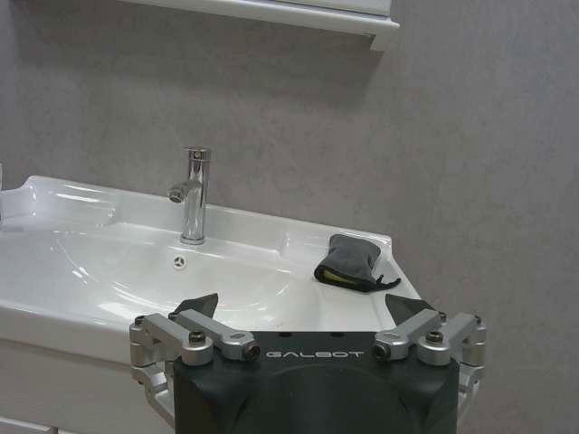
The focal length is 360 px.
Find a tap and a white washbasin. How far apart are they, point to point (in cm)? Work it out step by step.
Tap: at (197, 171), depth ≈ 66.9 cm
White washbasin: at (89, 252), depth ≈ 66.1 cm
Offset in the image plane ≈ 25.5 cm
Depth offset = 66.9 − 66.1 = 0.8 cm
Total distance = √(offset in the image plane² + depth offset²) = √(25.5² + 0.8²) = 25.5 cm
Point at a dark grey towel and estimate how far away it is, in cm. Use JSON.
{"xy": [346, 267], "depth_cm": 59.7}
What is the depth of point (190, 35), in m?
0.714
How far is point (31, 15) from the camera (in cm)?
73.6
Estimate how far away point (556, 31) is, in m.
0.659
